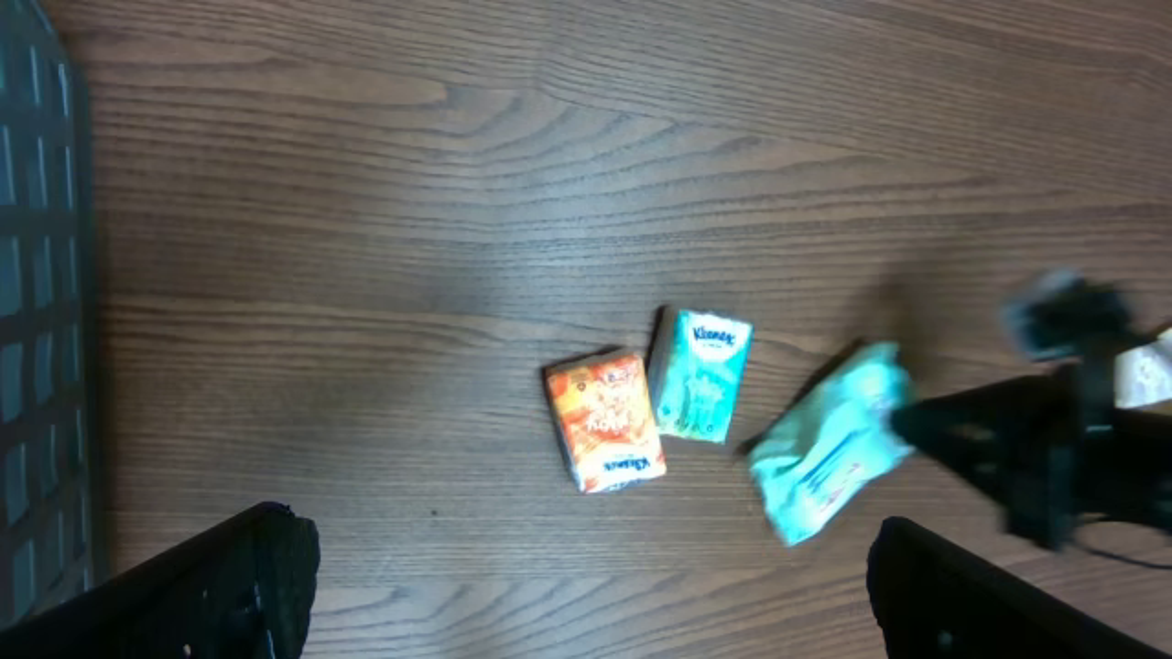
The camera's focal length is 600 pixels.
Operator: Between the teal wipes pack located at (832,447) and the teal tissue pack located at (702,339), which one is actually bigger?
Robot: the teal wipes pack
Operator: So in this shot, is the teal wipes pack located at (832,447) right or left of the orange tissue pack located at (599,401)?
Robot: right
Operator: Looking at this image, is the orange tissue pack located at (599,401) narrow enough for a gripper whose fingers open to 0.04 meters?
Robot: no
Operator: In the image, to move the teal tissue pack located at (702,339) to the teal wipes pack located at (832,447), is the direction down or up?
Robot: down
